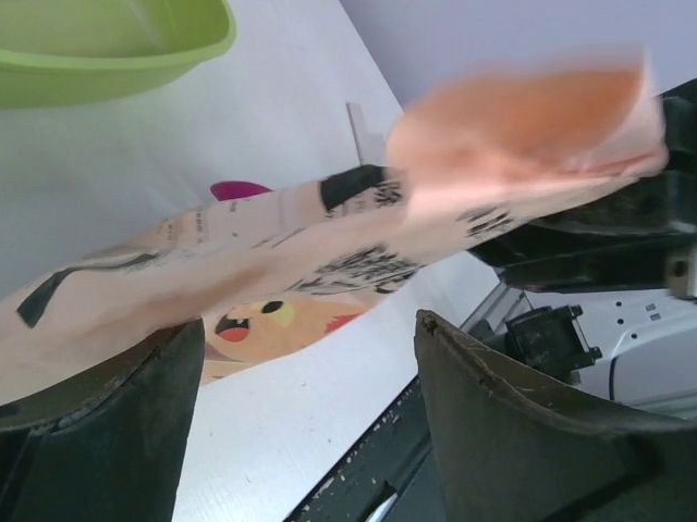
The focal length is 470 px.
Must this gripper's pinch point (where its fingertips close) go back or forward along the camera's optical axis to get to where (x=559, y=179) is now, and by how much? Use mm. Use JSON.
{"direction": "back", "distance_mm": 24}

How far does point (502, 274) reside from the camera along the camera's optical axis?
0.827 ft

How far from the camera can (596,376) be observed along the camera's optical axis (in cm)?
81.4

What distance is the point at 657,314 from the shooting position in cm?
48.9

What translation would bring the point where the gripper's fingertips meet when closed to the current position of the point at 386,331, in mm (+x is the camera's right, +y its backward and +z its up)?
(54, -379, -60)

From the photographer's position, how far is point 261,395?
37.0 cm

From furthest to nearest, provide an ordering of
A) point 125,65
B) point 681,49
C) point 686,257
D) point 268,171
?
point 681,49 → point 268,171 → point 125,65 → point 686,257

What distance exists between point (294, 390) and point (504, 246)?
0.769ft

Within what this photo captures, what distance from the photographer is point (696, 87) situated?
0.178 m

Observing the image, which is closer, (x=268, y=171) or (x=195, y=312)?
(x=195, y=312)

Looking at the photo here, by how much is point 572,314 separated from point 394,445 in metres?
0.238

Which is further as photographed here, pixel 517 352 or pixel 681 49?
pixel 681 49

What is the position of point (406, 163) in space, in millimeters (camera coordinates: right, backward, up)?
(15, -121, 25)

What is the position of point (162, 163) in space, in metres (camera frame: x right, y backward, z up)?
(-0.160, -0.390, 0.084)

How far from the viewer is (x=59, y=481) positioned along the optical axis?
62 mm

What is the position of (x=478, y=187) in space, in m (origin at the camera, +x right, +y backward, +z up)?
(0.032, -0.118, 0.018)

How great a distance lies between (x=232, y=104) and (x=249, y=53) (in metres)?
0.107

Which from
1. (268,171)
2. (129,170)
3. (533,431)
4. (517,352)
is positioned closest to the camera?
(533,431)

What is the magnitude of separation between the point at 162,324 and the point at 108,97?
1.041 ft

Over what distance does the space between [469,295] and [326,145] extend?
12.45 inches

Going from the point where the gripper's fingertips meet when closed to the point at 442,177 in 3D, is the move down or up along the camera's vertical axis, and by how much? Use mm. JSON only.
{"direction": "up", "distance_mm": 39}

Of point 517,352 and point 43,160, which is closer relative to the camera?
point 43,160

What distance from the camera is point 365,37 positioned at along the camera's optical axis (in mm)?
885

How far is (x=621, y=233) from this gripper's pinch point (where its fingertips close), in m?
0.120

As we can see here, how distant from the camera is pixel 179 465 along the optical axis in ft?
0.393

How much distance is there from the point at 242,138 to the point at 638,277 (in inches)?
15.22

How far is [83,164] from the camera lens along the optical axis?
0.335 metres
